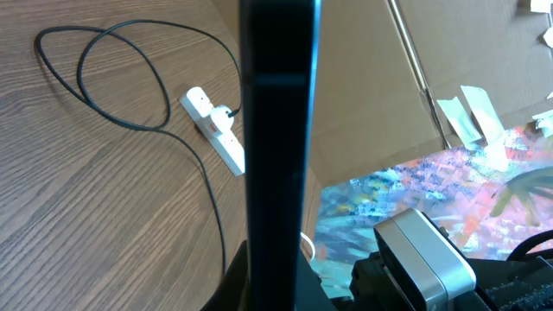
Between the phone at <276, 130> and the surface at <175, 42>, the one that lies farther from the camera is the surface at <175, 42>.
